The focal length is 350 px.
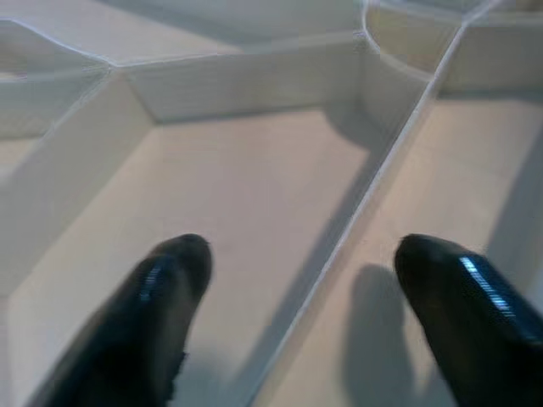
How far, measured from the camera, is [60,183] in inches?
5.75

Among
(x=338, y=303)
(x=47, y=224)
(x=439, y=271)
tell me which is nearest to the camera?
(x=439, y=271)

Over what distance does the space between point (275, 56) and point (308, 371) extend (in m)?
0.117

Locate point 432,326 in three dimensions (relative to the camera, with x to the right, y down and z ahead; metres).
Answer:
(0.038, 0.029, 0.082)

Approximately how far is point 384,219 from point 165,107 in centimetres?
11.7

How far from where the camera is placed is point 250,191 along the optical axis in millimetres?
143

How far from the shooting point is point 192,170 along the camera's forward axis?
0.516ft

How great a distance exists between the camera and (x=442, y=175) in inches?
5.07

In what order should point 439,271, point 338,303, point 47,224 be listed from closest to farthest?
point 439,271
point 338,303
point 47,224

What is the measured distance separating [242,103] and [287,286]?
92mm

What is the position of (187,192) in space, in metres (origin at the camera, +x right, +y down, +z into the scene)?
(-0.038, -0.005, 0.150)

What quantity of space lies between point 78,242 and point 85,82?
73 mm

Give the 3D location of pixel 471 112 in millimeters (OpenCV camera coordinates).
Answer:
(80, -37, 139)

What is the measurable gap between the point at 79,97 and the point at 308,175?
11.3 cm

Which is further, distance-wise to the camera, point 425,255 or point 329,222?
point 329,222

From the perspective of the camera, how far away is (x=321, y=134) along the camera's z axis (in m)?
0.153

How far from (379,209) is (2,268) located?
14.5 cm

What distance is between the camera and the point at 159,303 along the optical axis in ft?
0.226

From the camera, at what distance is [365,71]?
14.0 cm

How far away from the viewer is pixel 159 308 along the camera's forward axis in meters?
0.068

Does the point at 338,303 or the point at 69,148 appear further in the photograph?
the point at 69,148

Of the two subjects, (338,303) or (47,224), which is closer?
(338,303)

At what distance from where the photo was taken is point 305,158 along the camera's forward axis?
0.148 m
